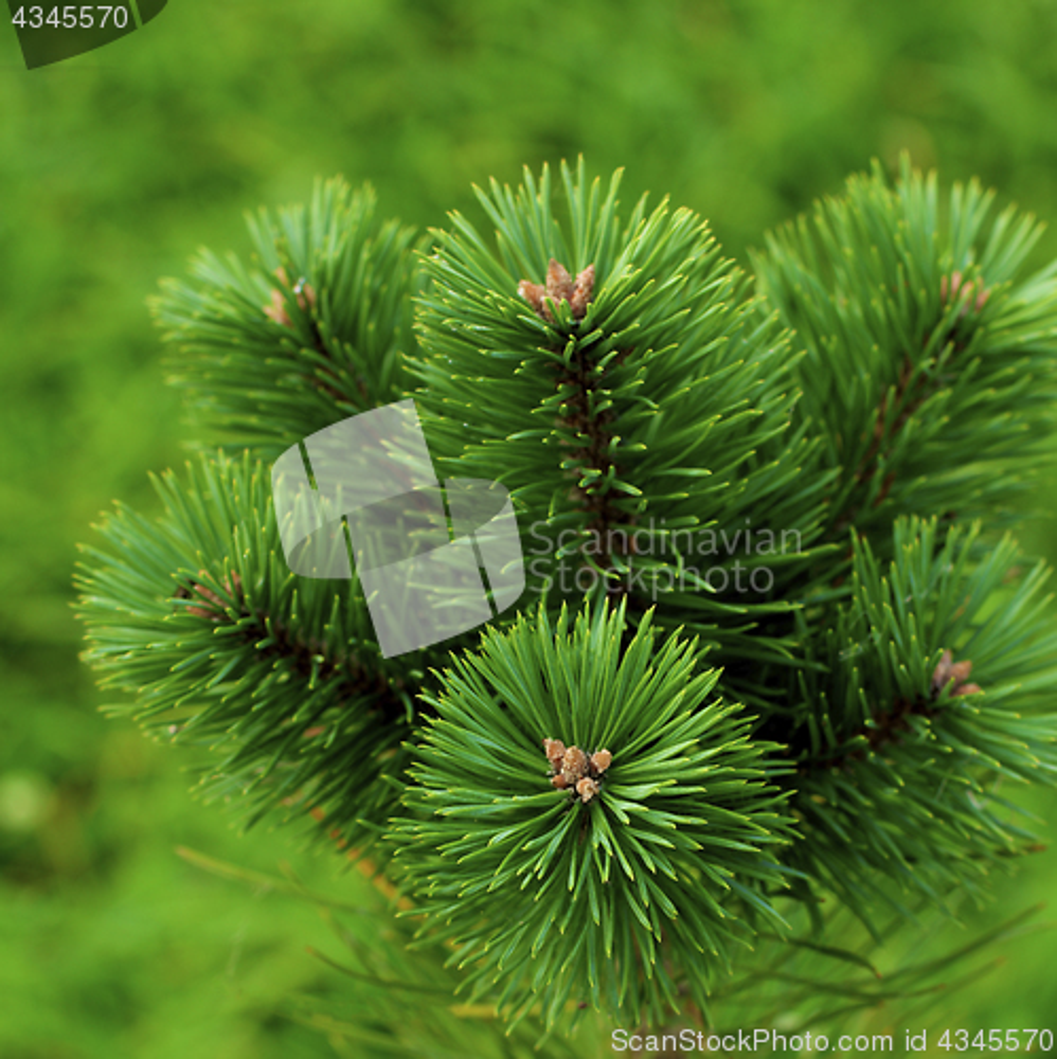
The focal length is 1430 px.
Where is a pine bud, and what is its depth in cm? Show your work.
Pixel: (560, 291)
Edge pixels: (522, 295), (594, 286)
Apparent span = √((594 - 522)² + (295 - 286)²) = 73 px
Real span ≈ 1.5 cm
Distance from the camera = focal length × real span / apparent span = 1430 × 1.5 / 73 = 29.4 cm
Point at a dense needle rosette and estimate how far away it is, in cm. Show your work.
Pixel: (600, 848)
Edge pixels: (532, 619), (647, 1013)
Apparent span = √((647 - 532)² + (1013 - 619)²) = 410 px
Real span ≈ 8.4 cm
Distance from the camera = focal length × real span / apparent span = 1430 × 8.4 / 410 = 29.3 cm
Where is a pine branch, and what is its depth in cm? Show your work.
Pixel: (248, 655)
Edge pixels: (126, 511), (384, 816)
Apparent span = √((384 - 126)² + (816 - 511)²) = 399 px
Real span ≈ 9.0 cm
Distance from the camera = focal length × real span / apparent span = 1430 × 9.0 / 399 = 32.3 cm
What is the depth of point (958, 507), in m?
0.360
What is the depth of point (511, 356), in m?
0.299
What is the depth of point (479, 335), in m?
0.300
